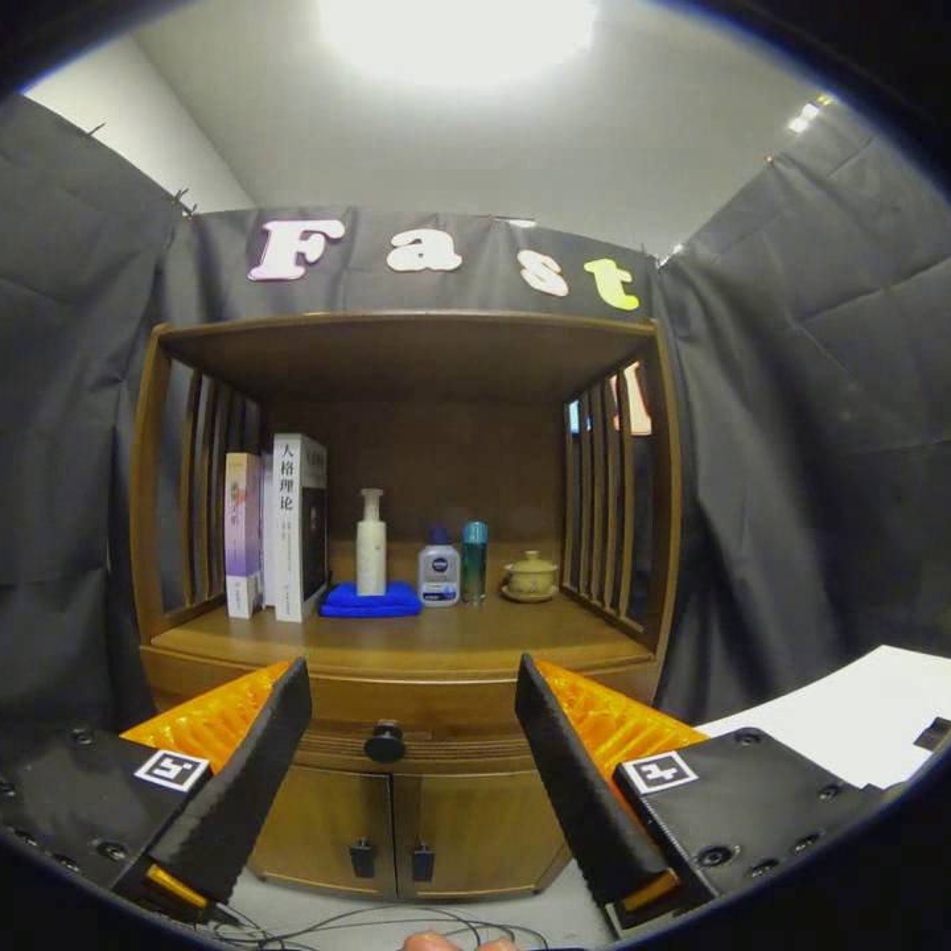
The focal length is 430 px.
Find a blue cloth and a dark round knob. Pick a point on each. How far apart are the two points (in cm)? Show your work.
Blue cloth: pixel (399, 602), depth ≈ 55.9 cm
Dark round knob: pixel (382, 748), depth ≈ 33.4 cm
Difference in the image plane ≈ 10.3 cm
Depth difference = 55.9 - 33.4 = 22.5 cm
Total distance = √(difference in the image plane² + depth difference²) = √(10.3² + 22.5²) = 24.7 cm
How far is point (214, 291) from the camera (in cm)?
126.5
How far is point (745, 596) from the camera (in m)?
0.838
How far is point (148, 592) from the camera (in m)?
0.380
